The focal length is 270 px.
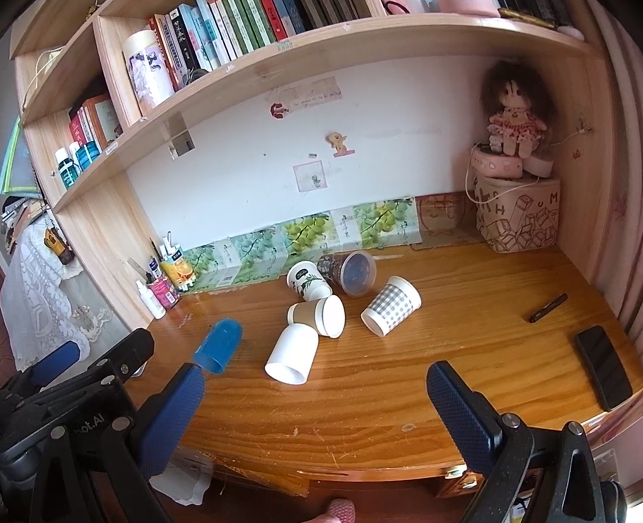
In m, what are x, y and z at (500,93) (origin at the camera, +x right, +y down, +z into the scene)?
(0.369, -0.359, 0.379)

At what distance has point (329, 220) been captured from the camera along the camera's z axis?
0.69m

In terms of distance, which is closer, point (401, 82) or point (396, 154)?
point (401, 82)

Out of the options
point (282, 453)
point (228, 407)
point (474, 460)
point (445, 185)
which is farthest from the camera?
point (445, 185)

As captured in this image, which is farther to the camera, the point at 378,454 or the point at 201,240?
the point at 201,240

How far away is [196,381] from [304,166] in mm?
592

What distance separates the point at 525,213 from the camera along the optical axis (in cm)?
44.2

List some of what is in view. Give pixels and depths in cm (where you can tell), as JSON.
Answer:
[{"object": "grey checked cup", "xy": [392, 311], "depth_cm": 40.3}, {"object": "blue plastic cup", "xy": [220, 345], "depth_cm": 44.3}, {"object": "brown-sleeved cup", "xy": [318, 315], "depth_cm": 42.6}, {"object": "clear plastic cup", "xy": [349, 272]}, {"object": "black phone", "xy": [603, 373]}, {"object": "dark pen", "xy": [549, 308]}]

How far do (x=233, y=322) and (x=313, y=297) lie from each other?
6.46 inches

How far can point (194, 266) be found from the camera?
2.721 ft

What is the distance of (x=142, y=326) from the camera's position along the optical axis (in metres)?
0.65

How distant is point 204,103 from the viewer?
0.37m

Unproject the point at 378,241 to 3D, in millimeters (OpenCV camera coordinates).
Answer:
(147, -52, 681)

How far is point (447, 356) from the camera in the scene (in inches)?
13.84

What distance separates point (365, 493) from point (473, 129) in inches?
46.59

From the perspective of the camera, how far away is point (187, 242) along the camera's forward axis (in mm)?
781

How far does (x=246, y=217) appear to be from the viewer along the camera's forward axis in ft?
2.33

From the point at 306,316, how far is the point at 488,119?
598mm
